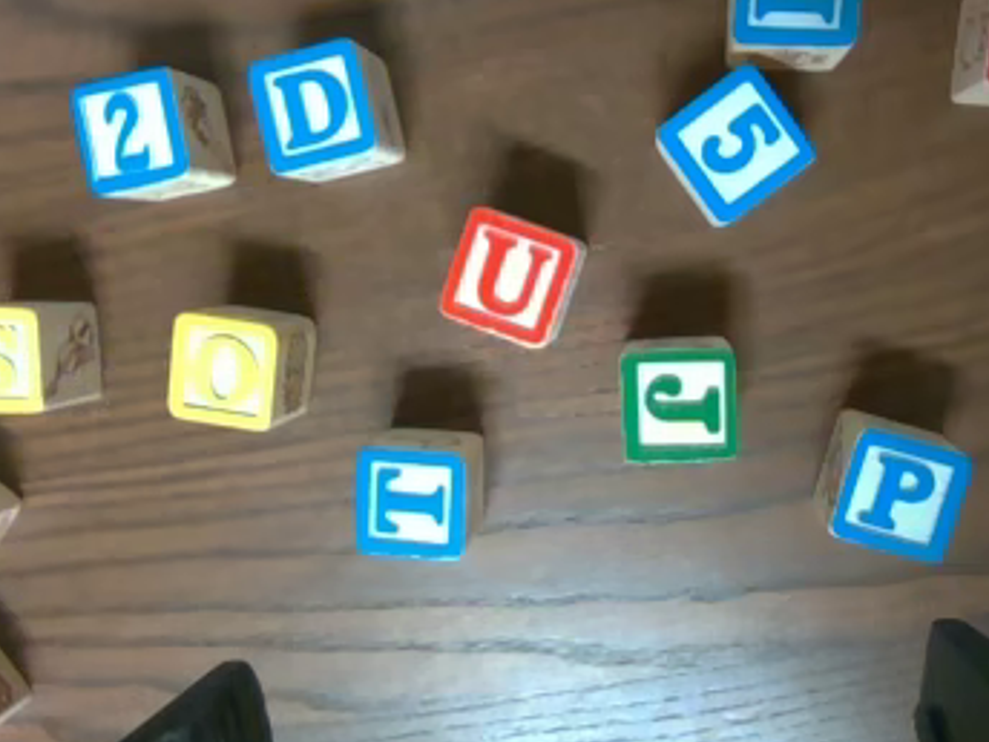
depth at the yellow-faced cube at (240,383): 10 in
